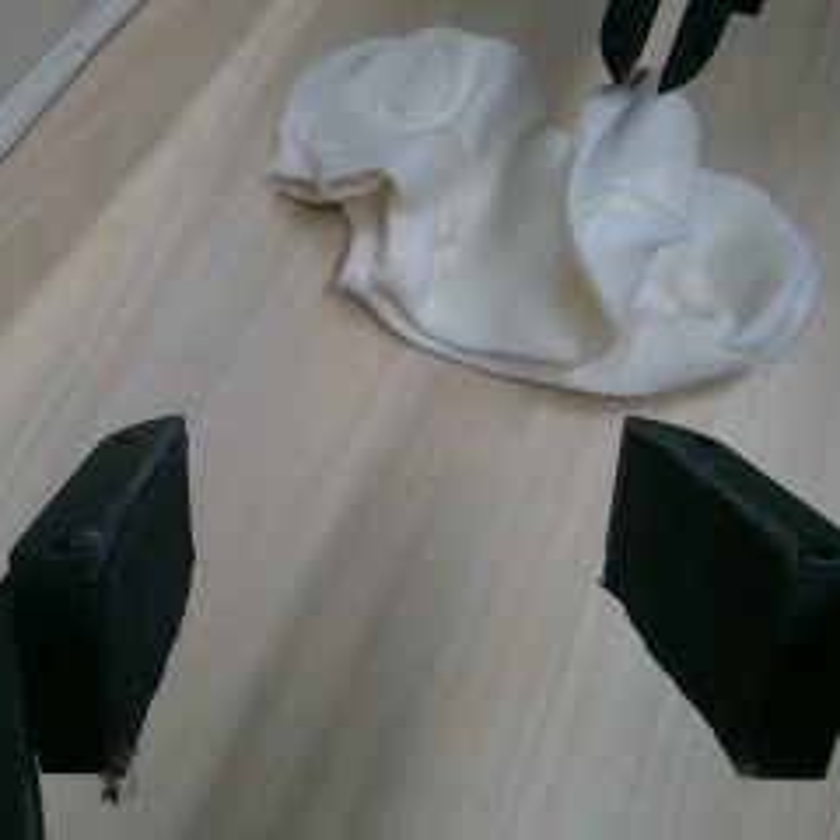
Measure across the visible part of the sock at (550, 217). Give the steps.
True span ≈ 15.6 cm
Edges: (273, 157), (817, 275)
Apparent span = √((817 − 273)² + (275 − 157)²) = 557 px
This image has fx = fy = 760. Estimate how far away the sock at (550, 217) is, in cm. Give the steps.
Distance = focal length × true span ÷ apparent span = 760 × 15.6 ÷ 557 = 21.3 cm
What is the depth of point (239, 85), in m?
0.237
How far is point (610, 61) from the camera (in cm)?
17.4
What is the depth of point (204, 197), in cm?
22.0
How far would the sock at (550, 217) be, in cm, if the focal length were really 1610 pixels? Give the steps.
Distance = focal length × true span ÷ apparent span = 1610 × 15.6 ÷ 557 = 45.1 cm
